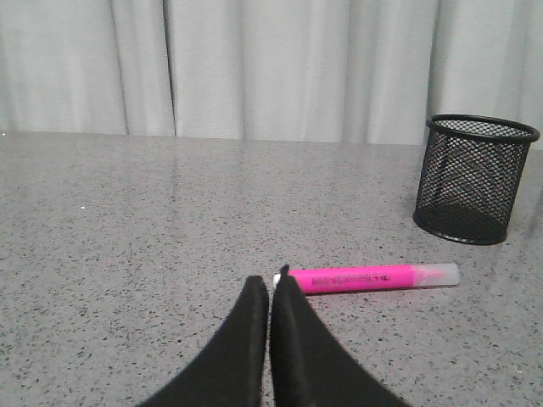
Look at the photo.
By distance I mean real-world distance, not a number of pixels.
Based on this photo, what's the distance between pixel [134, 324] and pixel [142, 115]? Reply in plain English.
A string stretched from pixel [134, 324] to pixel [142, 115] would measure 0.444 m.
Range to pixel [302, 151]? Reply in plain English.
Judging by eye, pixel [302, 151] is 0.612 m from the camera.
How far into the scene is pixel [90, 153], counting from the camera? Reply in plain English.
From the viewpoint of this photo, pixel [90, 153] is 0.548 m away.
In this picture, how far from the camera is pixel [182, 81]? Reply in plain English.
The depth of pixel [182, 81] is 0.617 m.
